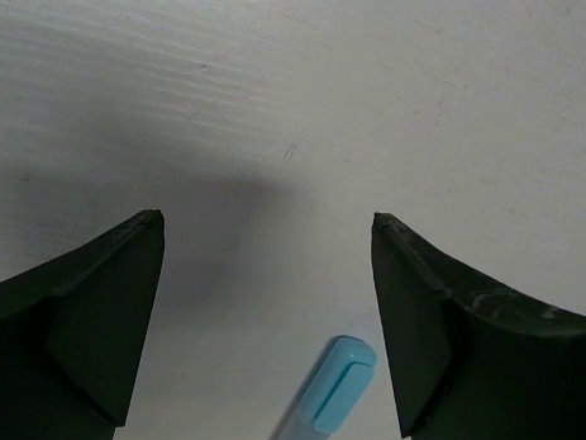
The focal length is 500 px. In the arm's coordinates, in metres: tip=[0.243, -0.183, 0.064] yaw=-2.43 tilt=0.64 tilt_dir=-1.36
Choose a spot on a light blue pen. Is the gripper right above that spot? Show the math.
Light blue pen: at (344, 374)
Spot straight below the gripper: (225, 169)
Offset right in the image ≈ 0.049 m
Offset up in the image ≈ -0.103 m
Image right, in the arm's axes = (cos(yaw), sin(yaw)) = (cos(-2.43), sin(-2.43)) = (-0.757, -0.653)
Image up, in the arm's axes = (-sin(yaw), cos(yaw)) = (0.653, -0.757)
Move = offset right × image right + offset up × image up = 0.049 × (-0.757, -0.653) + (-0.103) × (0.653, -0.757) = (-0.104, 0.046) m
Goal = tip + move = (0.243, -0.183) + (-0.104, 0.046) = (0.139, -0.137) m
Distance to move = √((-0.104)² + 0.046²) = 0.114 m
Lined up (within 0.02 m)? 0.114 ≥ 0.02, so no
